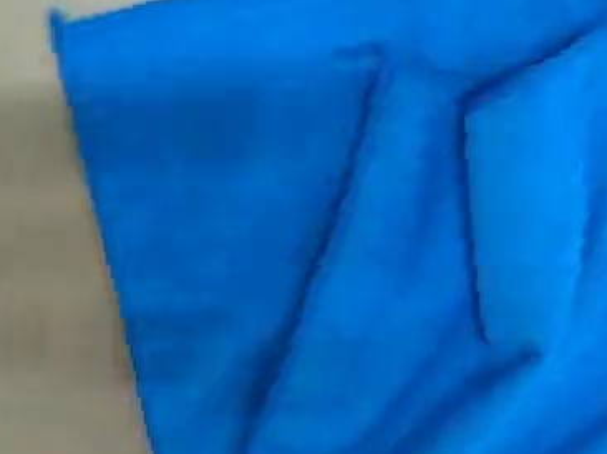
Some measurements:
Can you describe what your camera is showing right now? A close-up of a creased bright blue cloth, possibly a towel, lying on a plain beige or greyish surface.
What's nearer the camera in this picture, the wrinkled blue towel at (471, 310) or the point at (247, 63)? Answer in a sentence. Comparing the wrinkled blue towel at (471, 310) with the point at (247, 63), the nearer to the camera is the point at (247, 63).
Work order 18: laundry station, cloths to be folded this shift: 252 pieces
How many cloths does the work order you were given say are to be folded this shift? 252 pieces
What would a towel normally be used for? Drying or wiping things
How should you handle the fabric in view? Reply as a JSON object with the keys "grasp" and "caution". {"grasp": "pinch a single edge or corner and lift slowly", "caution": "avoid bunching the folds or snagging the cloth"}
